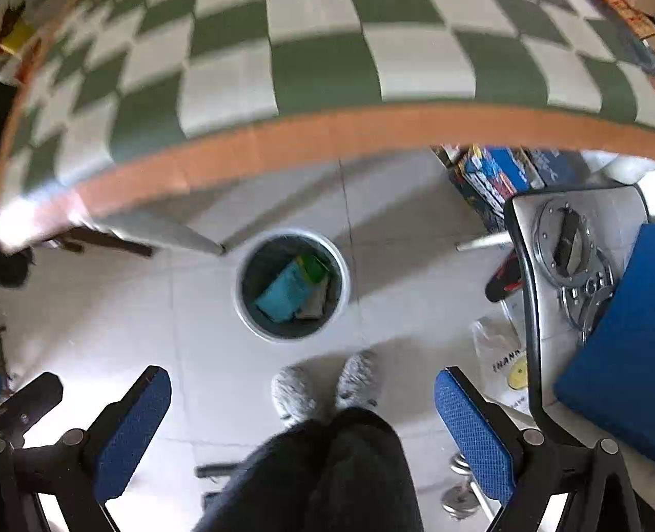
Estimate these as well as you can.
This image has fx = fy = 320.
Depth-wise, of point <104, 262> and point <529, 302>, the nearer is point <529, 302>.
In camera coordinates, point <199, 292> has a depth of 37.7 inches.
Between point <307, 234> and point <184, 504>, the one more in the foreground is point <307, 234>.
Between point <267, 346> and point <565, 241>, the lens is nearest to point <565, 241>.
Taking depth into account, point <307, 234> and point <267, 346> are 16.5 inches apart.
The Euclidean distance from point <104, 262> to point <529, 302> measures 52.2 inches.
